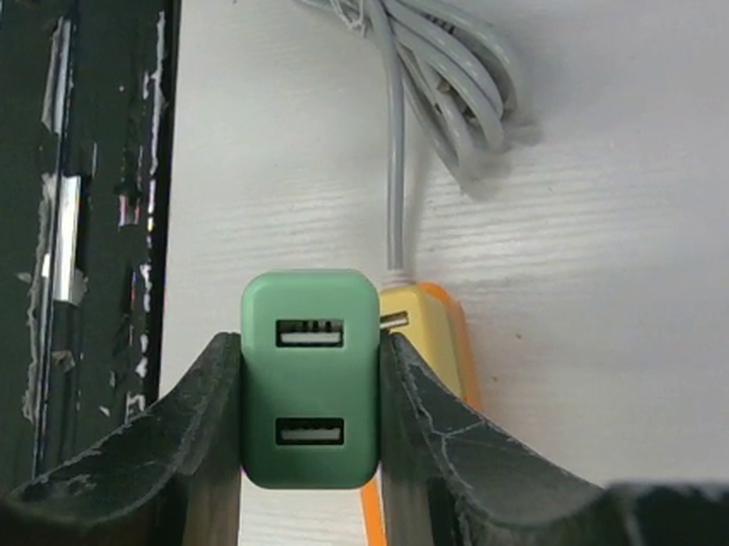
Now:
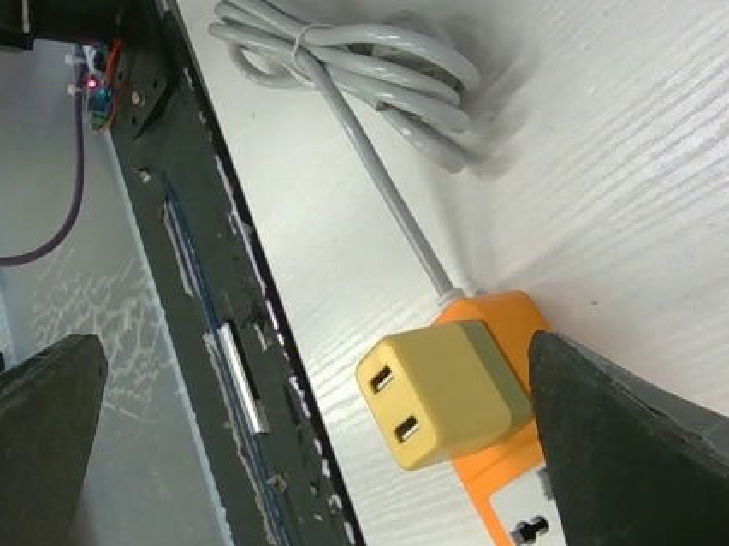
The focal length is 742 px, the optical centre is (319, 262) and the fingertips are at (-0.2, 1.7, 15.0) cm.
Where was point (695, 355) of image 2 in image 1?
[583, 408]
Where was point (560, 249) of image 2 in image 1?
[510, 283]
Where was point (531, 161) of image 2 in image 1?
[517, 204]
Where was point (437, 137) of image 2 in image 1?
[476, 143]
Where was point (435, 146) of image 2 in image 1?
[470, 148]
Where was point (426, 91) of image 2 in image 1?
[490, 102]
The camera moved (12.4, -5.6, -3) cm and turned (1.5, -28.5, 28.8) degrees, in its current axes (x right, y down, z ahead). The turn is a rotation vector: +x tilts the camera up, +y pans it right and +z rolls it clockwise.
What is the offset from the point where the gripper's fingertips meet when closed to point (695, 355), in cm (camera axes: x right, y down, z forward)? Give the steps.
Match in image 1: (583, 408)
Lens distortion: small
Without the rotation = (583, 408) rotated by (-1.5, 28.5, -28.8) degrees = (1201, 166)
Disparity in x = 1201 - 695 = 506 px
Pixels from centre = 1201 - 319 = 882 px
Depth = (focal length * move right - pixels from centre * move ahead) / disparity = (742 * 12.4 - 882 * (-3)) / 506 = (9200.8 - (-2646)) / 506 = 11846.8 / 506 = 23.4 cm
Right of the camera = (x - centre x) * depth / focal length = (695 - 319) * 23.4 / 742 = 11.9 cm
Down from the camera = (y - centre y) * depth / focal length = (355 - 262) * 23.4 / 742 = 2.9 cm
Offset = (right, down, depth) - fingertips = (11.9, 2.9, 23.4) - (-0.2, 1.7, 15.0) = (12.1, 1.2, 8.4) cm
Between the fingers? no
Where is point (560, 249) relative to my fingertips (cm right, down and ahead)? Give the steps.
Match in image 1: (510, 283)
Lens distortion: small
Without the rotation = (510, 283) rotated by (-1.5, 28.5, -28.8) degrees = (974, 75)
Disparity in x = 974 - 560 = 414 px
Pixels from centre = 974 - 319 = 655 px
Depth = (focal length * move right - pixels from centre * move ahead) / disparity = (742 * 12.4 - 655 * (-3)) / 414 = (9200.8 - (-1965)) / 414 = 11165.8 / 414 = 27.0 cm
Right of the camera = (x - centre x) * depth / focal length = (560 - 319) * 27.0 / 742 = 8.8 cm
Down from the camera = (y - centre y) * depth / focal length = (249 - 262) * 27.0 / 742 = -0.5 cm
Offset = (right, down, depth) - fingertips = (8.8, -0.5, 27.0) - (-0.2, 1.7, 15.0) = (9.0, -2.2, 12.0) cm
Between the fingers? no
